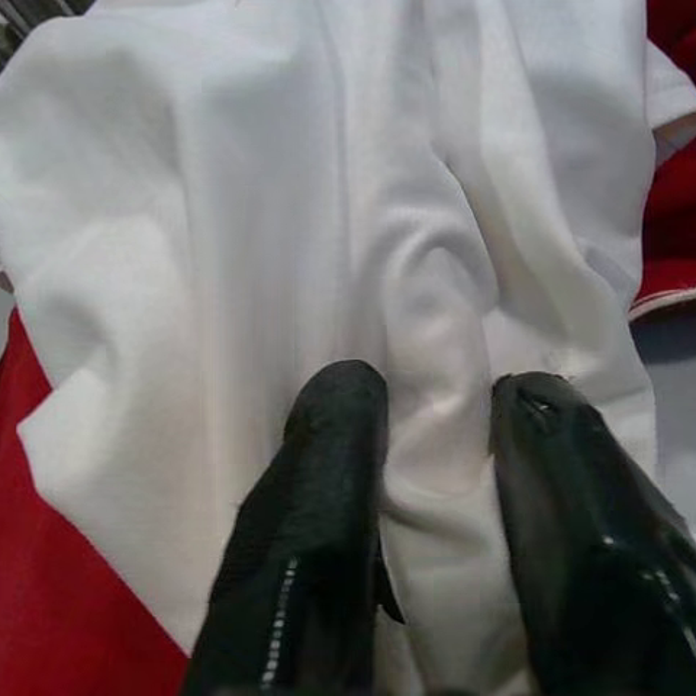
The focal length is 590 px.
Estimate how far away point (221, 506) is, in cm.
8.8
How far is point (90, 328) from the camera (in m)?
0.102
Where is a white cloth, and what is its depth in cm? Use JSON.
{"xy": [247, 195], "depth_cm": 10.0}
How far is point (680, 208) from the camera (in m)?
0.146
